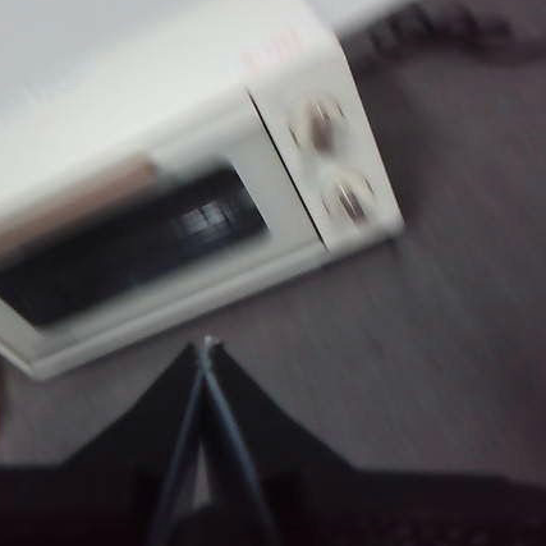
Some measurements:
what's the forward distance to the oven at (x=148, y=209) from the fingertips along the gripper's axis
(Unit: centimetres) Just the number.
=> 29.4
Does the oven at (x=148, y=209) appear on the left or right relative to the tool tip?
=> left
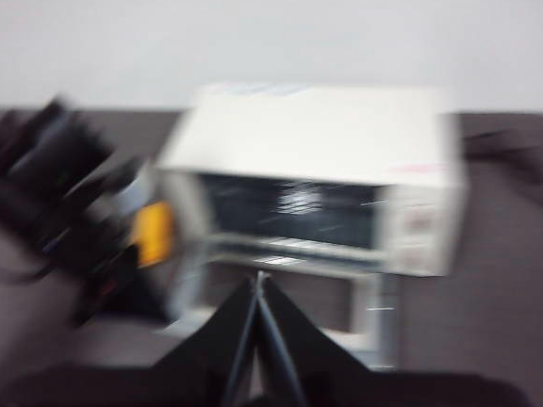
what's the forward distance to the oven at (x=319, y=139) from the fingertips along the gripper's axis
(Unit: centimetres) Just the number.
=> 42.2
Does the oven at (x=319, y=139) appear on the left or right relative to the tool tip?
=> right
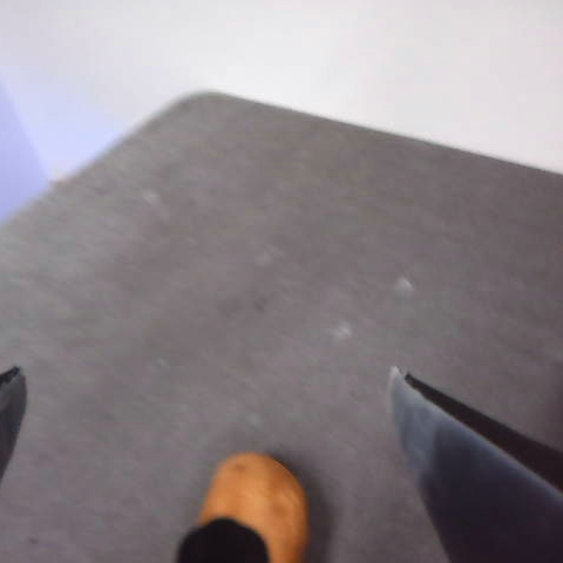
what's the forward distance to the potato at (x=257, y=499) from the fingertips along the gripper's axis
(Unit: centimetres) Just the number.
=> 11.7
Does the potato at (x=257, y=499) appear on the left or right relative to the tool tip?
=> right
